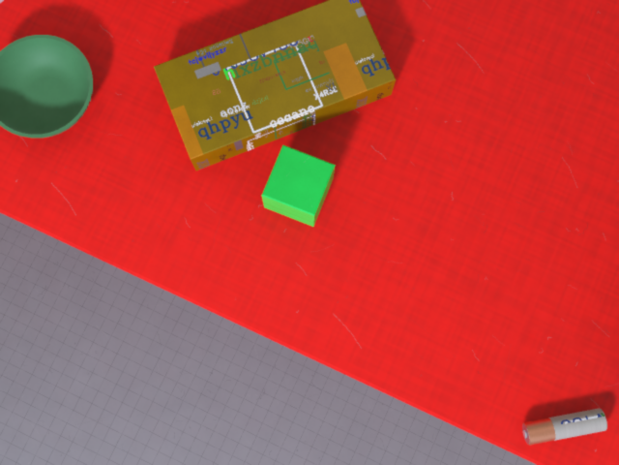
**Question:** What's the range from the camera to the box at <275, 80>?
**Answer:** The depth is 668 millimeters.

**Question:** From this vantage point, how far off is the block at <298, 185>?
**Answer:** Estimated at 641 millimeters.

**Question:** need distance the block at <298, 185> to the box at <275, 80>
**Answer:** My estimate is 97 millimeters.

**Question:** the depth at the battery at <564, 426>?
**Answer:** The camera is 633 millimeters from the battery at <564, 426>.

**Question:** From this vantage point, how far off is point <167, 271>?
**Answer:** Around 673 millimeters.

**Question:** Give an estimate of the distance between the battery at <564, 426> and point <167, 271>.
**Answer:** Estimated: 353 millimeters.

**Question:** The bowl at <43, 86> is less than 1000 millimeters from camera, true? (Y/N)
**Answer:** Y.

